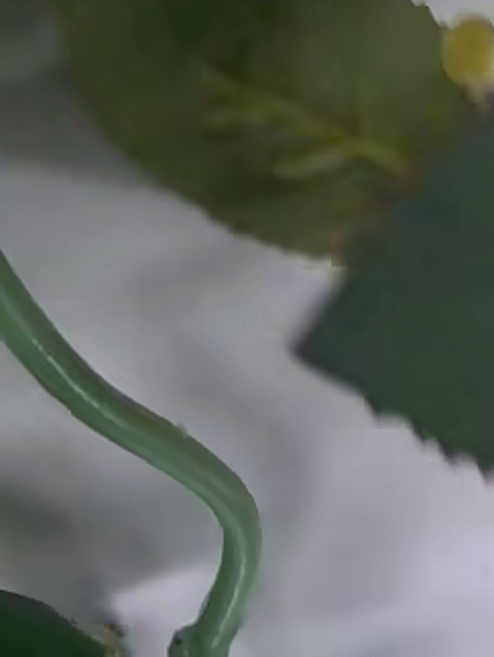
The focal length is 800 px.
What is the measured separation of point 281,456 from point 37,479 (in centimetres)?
3.2

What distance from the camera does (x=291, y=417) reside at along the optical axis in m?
0.108

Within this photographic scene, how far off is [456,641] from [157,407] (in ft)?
0.210

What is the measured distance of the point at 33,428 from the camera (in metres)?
0.102

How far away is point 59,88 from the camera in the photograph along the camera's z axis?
8.7 centimetres

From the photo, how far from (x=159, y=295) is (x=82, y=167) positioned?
0.059 feet

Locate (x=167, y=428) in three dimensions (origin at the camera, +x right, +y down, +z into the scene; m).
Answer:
(-0.010, 0.012, 0.100)

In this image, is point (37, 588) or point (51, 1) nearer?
point (51, 1)

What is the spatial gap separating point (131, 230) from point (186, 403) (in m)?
0.024

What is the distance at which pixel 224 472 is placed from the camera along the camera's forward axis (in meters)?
0.104

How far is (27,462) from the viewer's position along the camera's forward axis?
0.104 metres

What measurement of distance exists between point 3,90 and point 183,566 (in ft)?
0.220

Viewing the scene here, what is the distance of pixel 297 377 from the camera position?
105 mm

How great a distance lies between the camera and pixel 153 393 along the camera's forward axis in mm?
103

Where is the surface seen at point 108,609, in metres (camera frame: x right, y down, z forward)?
(-0.019, 0.039, 0.114)

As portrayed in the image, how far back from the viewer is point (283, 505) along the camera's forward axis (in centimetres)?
11.3

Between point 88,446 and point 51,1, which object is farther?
point 88,446

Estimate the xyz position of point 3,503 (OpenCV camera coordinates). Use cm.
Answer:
(-3.1, 2.2, 10.5)

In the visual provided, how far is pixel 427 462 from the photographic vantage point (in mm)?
114
